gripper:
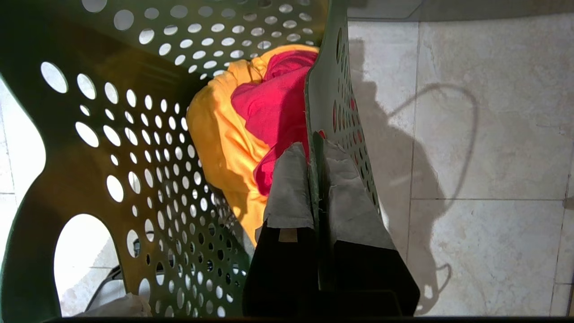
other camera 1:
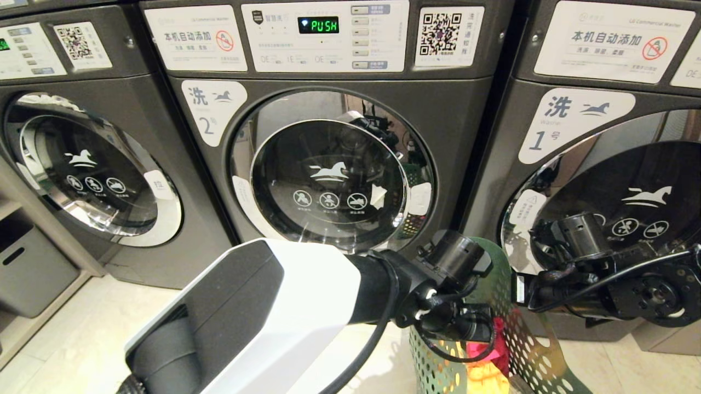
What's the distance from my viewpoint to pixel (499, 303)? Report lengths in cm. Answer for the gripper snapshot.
Pixel (499, 303) sits about 70.3 centimetres away.
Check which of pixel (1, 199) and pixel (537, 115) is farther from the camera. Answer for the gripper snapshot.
Pixel (1, 199) is deeper.
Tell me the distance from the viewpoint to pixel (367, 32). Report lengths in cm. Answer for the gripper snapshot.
Somewhere near 63.4 centimetres.
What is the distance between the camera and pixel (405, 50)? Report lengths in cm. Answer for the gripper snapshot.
63.5 centimetres.
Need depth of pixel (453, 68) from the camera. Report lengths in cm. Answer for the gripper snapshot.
I'd say 63.4 centimetres.
